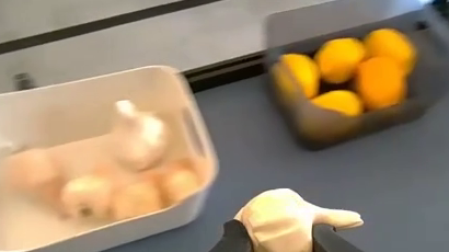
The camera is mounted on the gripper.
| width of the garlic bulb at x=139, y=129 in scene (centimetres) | 6 |
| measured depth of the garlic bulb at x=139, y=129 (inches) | 13 |
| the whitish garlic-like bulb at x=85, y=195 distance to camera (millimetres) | 298 |
